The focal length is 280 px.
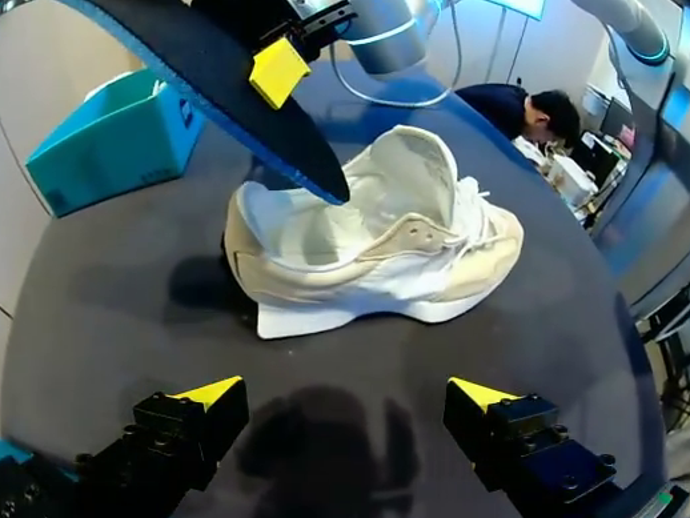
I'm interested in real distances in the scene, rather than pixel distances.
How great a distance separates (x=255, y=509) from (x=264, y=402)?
93 millimetres

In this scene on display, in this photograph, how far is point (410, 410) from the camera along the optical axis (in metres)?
0.199

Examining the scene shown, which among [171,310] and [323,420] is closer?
[323,420]

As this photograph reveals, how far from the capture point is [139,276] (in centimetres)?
25.8

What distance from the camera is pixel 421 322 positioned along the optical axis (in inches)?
9.77

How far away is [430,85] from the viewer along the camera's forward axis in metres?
0.693

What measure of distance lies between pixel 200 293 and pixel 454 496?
0.972 feet

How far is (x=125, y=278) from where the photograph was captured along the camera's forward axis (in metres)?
0.254

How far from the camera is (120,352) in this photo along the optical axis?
203 mm

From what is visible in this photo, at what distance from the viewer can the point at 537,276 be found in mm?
291

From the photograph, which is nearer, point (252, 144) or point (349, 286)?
point (252, 144)

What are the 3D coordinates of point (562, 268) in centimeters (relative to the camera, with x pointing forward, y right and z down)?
(30.2, 29.8, 0.8)

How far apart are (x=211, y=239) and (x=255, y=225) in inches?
6.22

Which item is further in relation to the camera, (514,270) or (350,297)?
(514,270)

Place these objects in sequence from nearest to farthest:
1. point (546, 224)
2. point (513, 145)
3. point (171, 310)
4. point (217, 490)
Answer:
point (217, 490), point (171, 310), point (546, 224), point (513, 145)

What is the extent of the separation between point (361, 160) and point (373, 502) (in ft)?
0.868

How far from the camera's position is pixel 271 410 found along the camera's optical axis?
193 mm

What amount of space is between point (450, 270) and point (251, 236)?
154 millimetres

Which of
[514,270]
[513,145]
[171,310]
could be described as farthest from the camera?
[513,145]

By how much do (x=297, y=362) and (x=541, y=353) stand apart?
0.245 metres

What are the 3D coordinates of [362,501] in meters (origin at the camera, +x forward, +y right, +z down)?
(0.152, 0.013, 0.180)

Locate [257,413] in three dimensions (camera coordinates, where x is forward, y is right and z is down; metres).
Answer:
(0.191, -0.069, 0.121)

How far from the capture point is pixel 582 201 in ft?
5.371
